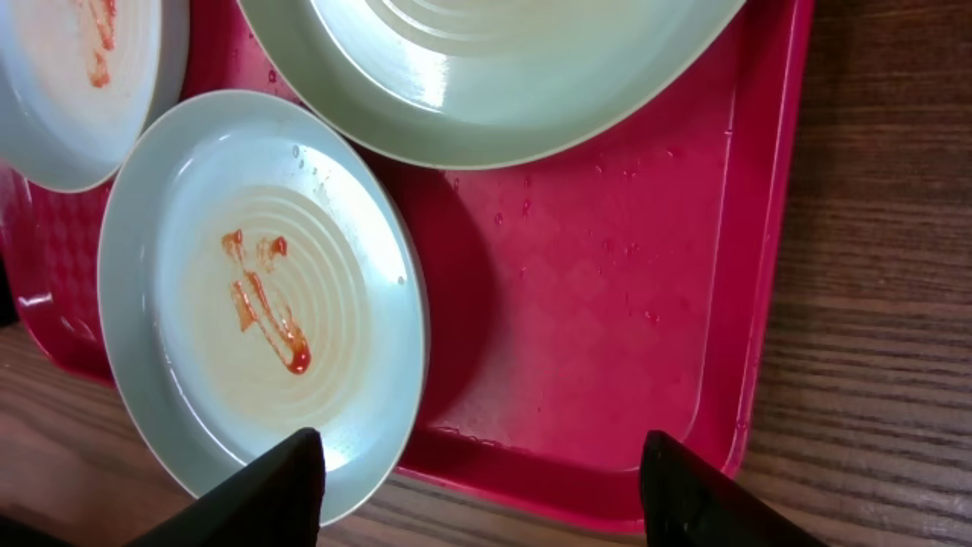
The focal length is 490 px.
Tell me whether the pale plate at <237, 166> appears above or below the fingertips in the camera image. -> Above.
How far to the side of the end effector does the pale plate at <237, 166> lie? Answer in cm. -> 10.7 cm left.
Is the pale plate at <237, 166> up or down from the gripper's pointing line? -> Up.
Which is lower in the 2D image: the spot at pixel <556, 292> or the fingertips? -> The fingertips.
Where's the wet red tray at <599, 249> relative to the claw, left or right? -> Right.
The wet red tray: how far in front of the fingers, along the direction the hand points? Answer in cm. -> About 8.3 cm.
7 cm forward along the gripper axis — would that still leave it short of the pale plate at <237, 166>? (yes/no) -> Yes.
